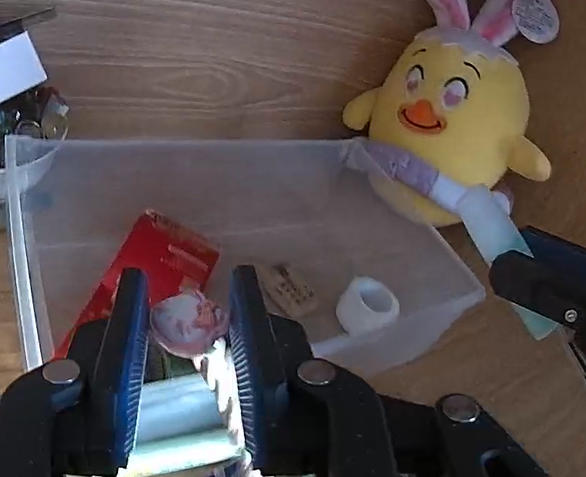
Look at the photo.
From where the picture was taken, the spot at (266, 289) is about 0.31 metres away.
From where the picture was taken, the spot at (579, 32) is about 0.36 metres away.
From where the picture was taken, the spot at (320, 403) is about 0.08 metres away.
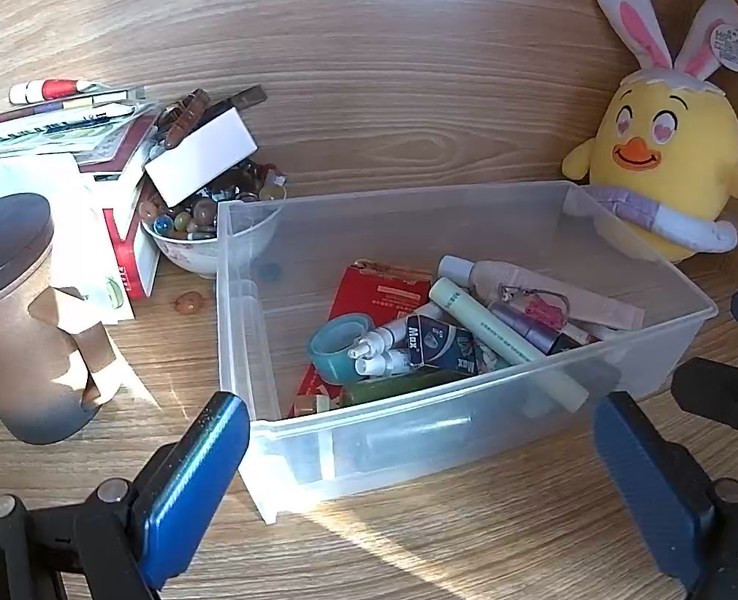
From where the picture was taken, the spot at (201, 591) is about 0.16 metres away.
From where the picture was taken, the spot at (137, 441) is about 0.21 metres away.
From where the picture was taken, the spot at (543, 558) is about 0.17 metres away.
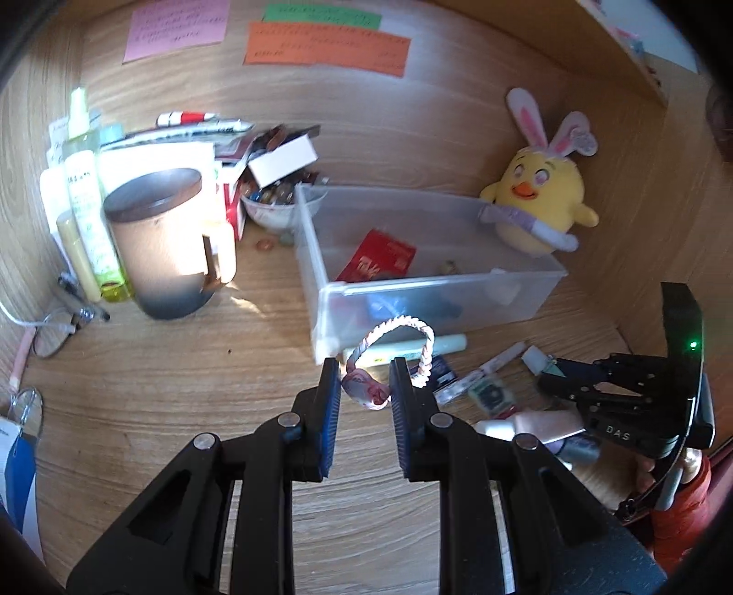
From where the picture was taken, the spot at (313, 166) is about 0.36 metres away.
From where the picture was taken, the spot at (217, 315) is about 0.23 metres away.
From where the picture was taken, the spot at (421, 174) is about 0.41 metres away.
